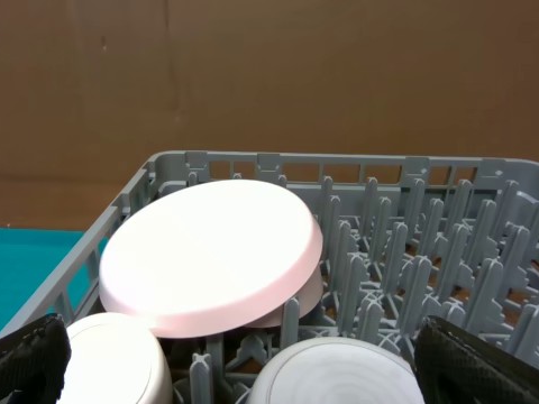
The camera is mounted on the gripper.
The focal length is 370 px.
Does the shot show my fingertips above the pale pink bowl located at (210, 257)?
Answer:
no
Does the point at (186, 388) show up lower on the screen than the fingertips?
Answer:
yes
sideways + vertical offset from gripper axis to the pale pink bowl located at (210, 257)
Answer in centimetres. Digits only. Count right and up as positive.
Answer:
(-2.3, -8.1)
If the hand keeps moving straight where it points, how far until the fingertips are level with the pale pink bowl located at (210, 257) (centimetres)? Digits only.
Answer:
15.8
